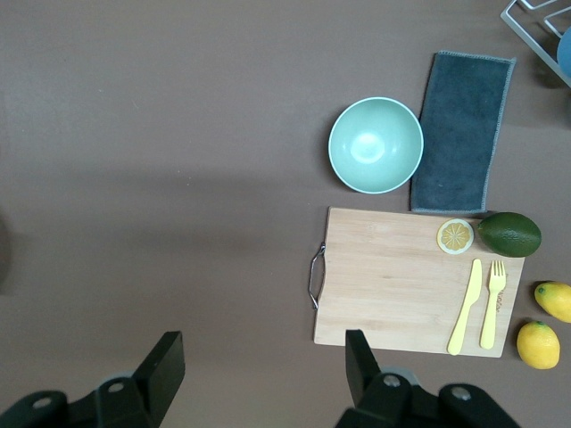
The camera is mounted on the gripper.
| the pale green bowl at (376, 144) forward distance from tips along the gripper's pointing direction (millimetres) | 373 |
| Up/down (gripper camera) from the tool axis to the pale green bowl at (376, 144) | up |
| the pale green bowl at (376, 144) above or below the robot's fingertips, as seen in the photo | above |
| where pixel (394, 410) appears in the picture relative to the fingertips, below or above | below |
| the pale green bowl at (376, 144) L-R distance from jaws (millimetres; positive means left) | -149 |
